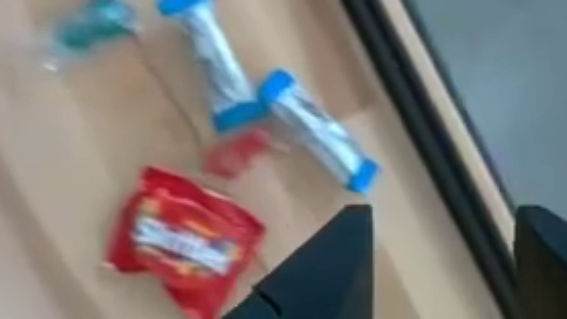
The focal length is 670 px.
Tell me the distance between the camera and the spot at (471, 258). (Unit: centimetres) 45.0cm
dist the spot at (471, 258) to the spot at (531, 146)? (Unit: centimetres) 104.7cm
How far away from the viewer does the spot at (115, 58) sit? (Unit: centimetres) 42.5cm
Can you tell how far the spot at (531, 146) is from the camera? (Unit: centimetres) 140.6cm
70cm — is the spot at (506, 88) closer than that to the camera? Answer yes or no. no
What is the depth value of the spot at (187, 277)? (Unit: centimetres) 39.9cm
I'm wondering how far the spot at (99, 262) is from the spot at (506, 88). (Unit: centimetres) 119.1cm
